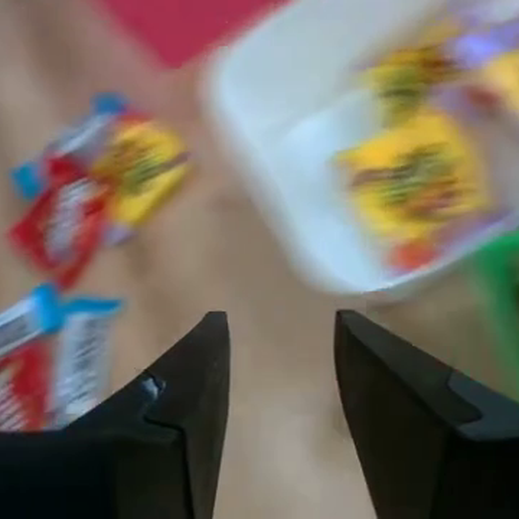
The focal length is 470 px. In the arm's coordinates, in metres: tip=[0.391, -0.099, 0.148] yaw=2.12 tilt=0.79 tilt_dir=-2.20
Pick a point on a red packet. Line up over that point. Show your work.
Red packet: at (2, 394)
Where the gripper would land: (371, 387)
Offset right in the picture: about -0.234 m
Offset up in the picture: about 0.000 m
Picture right, in the arm's axes = (cos(yaw), sin(yaw)) = (cos(2.12), sin(2.12)) = (-0.522, 0.853)
Picture up, in the arm's axes = (-sin(yaw), cos(yaw)) = (-0.853, -0.522)
Move = offset right * picture right + offset up * picture up = -0.234 * (-0.522, 0.853) + 0.000 * (-0.853, -0.522) = (0.122, -0.200) m
New position = tip + move = (0.391, -0.099) + (0.122, -0.200) = (0.513, -0.299) m
Length of the move = sqrt(0.122^2 + (-0.200)^2) = 0.234 m
Lined up to begin with (within 0.02 m)? 0.234 >= 0.02, so no
